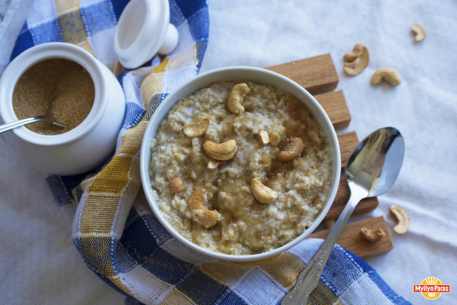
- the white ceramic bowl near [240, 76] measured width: 5 inches.
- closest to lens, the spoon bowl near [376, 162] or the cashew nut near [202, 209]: The cashew nut.
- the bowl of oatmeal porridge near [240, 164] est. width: 6 inches.
